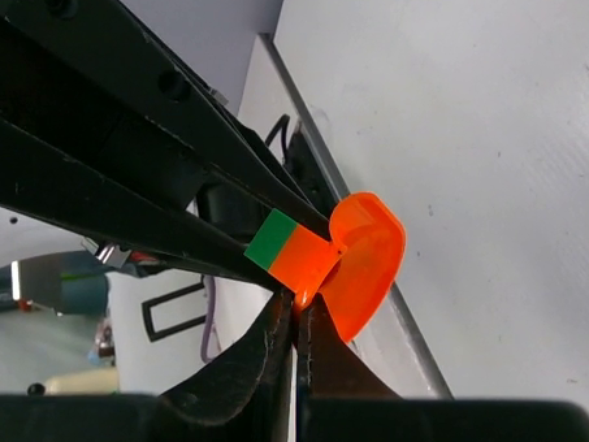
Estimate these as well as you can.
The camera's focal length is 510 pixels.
What is the depth value of the spot at pixel (406, 364) in centimeters? Number only.
44.1
In this image, is the spot at pixel (265, 63) over 40 cm away from the camera?
yes
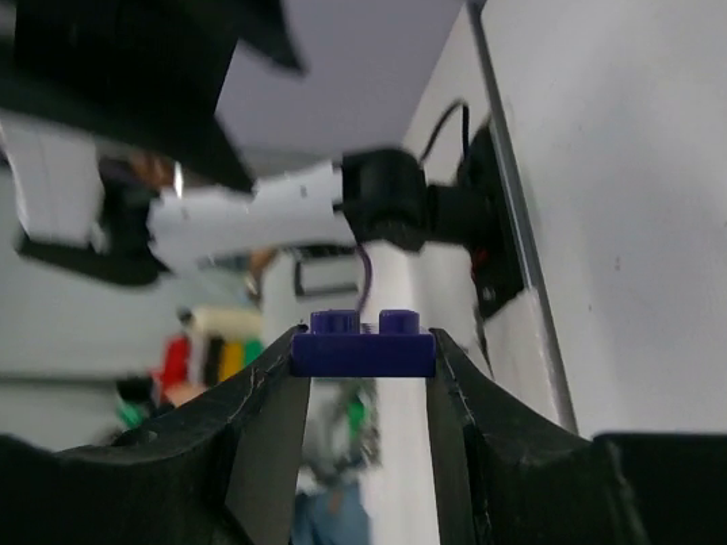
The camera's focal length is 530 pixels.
What is the depth value of the spot at pixel (504, 440) in centimeters? Number only.
7.0
In this image, is the spot at pixel (519, 375) over 20 cm away from the camera?
yes
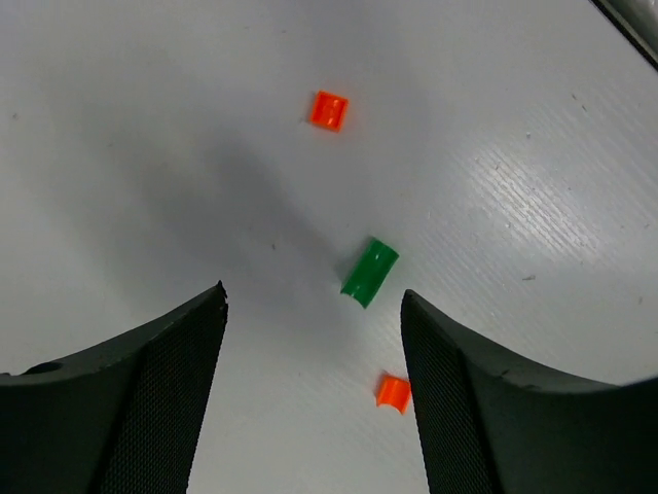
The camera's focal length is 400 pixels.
What is the depth value of the spot at pixel (508, 376) in centimeters? Number only.
7.4
In this image, is the spot at pixel (171, 440) over 6 cm away from the camera?
yes
